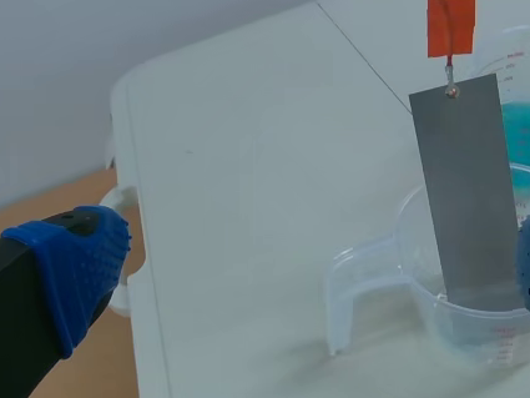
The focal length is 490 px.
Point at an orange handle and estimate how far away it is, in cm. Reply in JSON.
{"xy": [452, 19], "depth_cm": 22.4}
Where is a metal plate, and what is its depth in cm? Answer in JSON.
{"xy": [474, 191], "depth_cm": 26.1}
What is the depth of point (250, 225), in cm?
38.4
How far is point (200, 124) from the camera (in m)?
0.483
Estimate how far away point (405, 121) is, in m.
0.423
